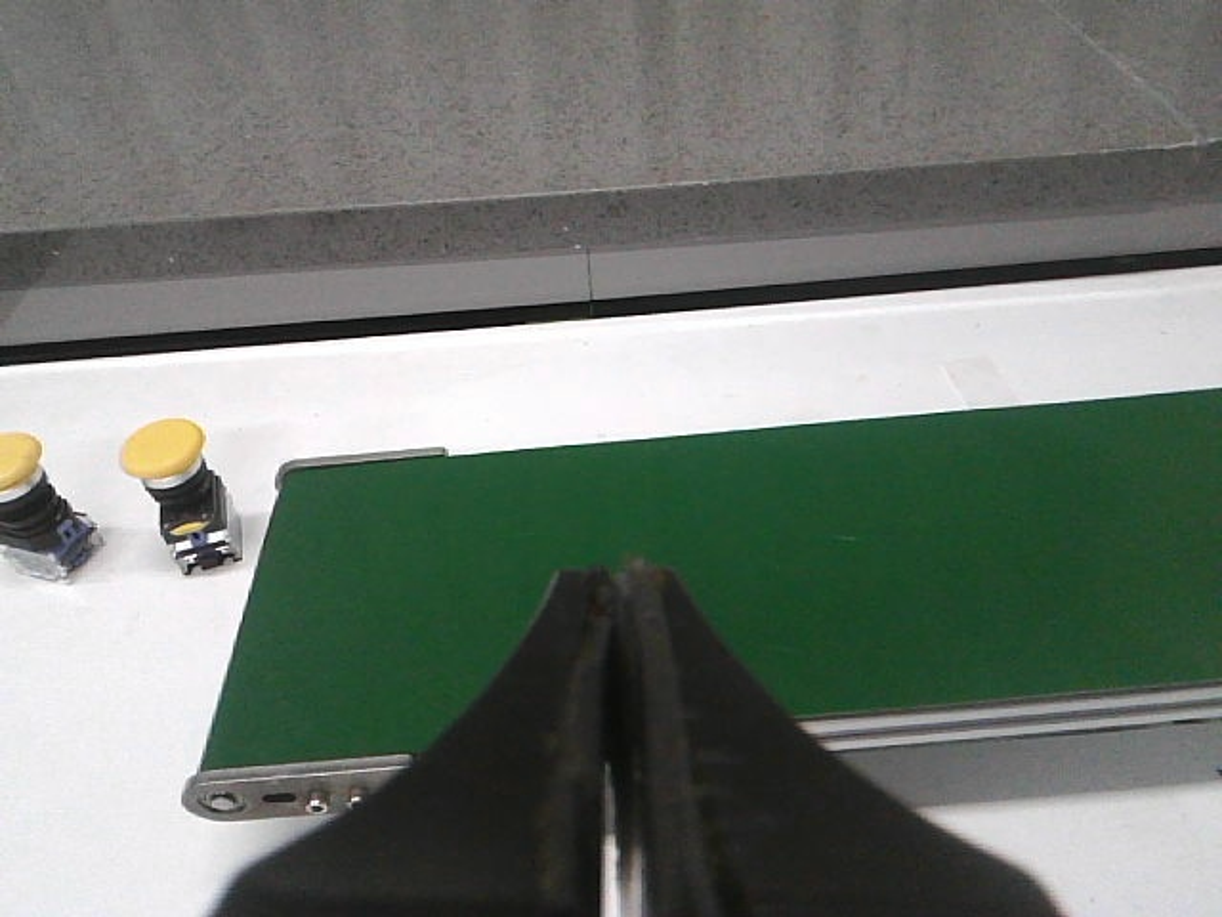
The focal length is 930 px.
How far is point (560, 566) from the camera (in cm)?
38.7
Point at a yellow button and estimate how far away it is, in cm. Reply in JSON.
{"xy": [163, 449], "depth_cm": 44.2}
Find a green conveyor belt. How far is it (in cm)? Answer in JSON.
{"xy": [1016, 553], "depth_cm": 37.6}
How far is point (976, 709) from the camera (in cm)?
33.0
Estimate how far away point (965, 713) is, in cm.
33.0
